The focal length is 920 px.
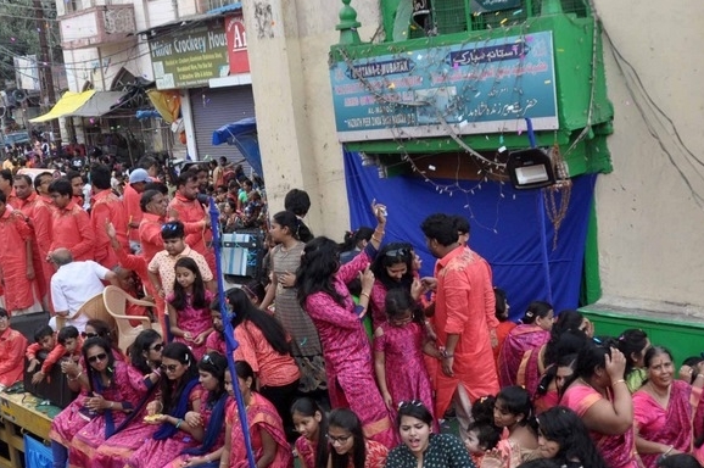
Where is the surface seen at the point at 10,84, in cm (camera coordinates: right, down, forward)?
(-1222, -536, 3418)

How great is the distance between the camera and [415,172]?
9090 mm

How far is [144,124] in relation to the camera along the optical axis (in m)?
26.3

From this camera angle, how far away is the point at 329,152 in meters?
10.2

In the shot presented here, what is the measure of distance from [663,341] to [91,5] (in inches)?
876

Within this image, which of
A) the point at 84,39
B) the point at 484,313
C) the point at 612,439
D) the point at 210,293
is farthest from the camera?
the point at 84,39

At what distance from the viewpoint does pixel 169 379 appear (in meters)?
6.28

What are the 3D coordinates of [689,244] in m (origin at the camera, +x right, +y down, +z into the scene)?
(2.74, 0.08, 7.25)

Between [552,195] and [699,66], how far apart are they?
172cm

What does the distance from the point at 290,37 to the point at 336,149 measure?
1348 mm

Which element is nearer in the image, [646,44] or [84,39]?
[646,44]

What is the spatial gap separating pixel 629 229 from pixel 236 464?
157 inches

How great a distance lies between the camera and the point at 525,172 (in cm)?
765

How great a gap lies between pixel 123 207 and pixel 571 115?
4574mm

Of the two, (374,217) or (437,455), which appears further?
(374,217)

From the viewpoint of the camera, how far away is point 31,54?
106ft

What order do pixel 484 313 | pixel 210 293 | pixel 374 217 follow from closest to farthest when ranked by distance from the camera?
pixel 484 313, pixel 210 293, pixel 374 217

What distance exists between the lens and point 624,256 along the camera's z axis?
7781 mm

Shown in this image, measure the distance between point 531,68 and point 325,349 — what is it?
2.98 metres

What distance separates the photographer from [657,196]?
7.42m

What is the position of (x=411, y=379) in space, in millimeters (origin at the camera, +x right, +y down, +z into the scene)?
(370, 905, 5700)

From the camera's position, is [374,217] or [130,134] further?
[130,134]

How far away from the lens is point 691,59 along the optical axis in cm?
699
